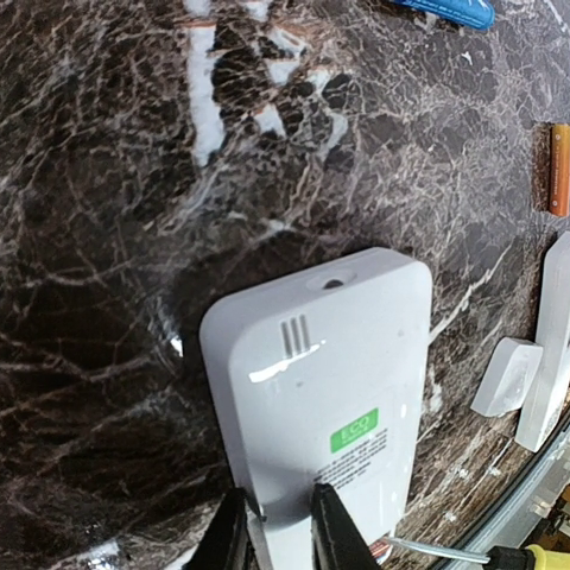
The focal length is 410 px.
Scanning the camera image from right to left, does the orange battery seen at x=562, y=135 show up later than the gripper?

No

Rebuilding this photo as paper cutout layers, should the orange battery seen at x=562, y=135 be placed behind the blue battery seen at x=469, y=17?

Yes

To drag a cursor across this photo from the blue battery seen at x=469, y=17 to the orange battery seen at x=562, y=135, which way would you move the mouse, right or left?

Right

